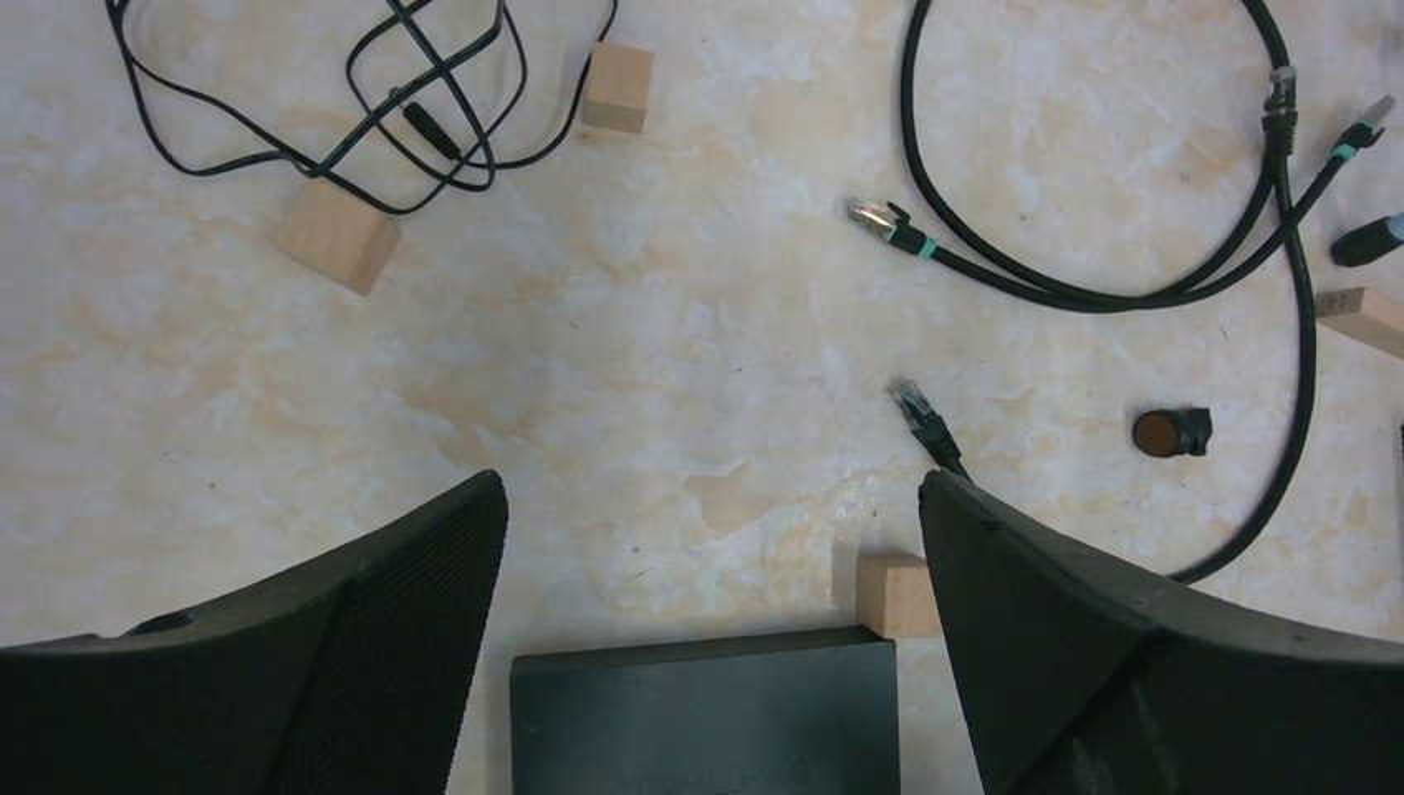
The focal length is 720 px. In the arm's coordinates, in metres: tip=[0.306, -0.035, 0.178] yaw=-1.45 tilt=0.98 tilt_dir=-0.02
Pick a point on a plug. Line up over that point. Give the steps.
Plug: at (913, 406)
Spot straight below the gripper: (635, 480)
Gap right in the picture ≈ 0.127 m
Gap up in the picture ≈ 0.033 m
Picture right, in the arm's axes = (cos(yaw), sin(yaw)) = (cos(-1.45), sin(-1.45)) = (0.121, -0.993)
Picture up, in the arm's axes = (-sin(yaw), cos(yaw)) = (0.993, 0.121)
Move = gap right · picture right + gap up · picture up = 0.127 · (0.121, -0.993) + 0.033 · (0.993, 0.121) = (0.048, -0.122) m
Goal = tip + move = (0.306, -0.035) + (0.048, -0.122) = (0.354, -0.157) m
Length of the move = √(0.048² + (-0.122)²) = 0.131 m
Lined up to begin with (within 0.02 m)? 0.131 ≥ 0.02, so no
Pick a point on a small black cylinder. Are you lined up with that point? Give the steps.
Small black cylinder: at (1174, 433)
Spot straight below the gripper: (635, 480)
Gap right in the picture ≈ 0.254 m
Gap up in the picture ≈ 0.021 m
Picture right, in the arm's axes = (cos(yaw), sin(yaw)) = (cos(-1.45), sin(-1.45)) = (0.121, -0.993)
Picture up, in the arm's axes = (-sin(yaw), cos(yaw)) = (0.993, 0.121)
Move = gap right · picture right + gap up · picture up = 0.254 · (0.121, -0.993) + 0.021 · (0.993, 0.121) = (0.052, -0.250) m
Goal = tip + move = (0.306, -0.035) + (0.052, -0.250) = (0.358, -0.285) m
Length of the move = √(0.052² + (-0.250)²) = 0.255 m
Lined up (within 0.02 m)? 0.255 ≥ 0.02, so no
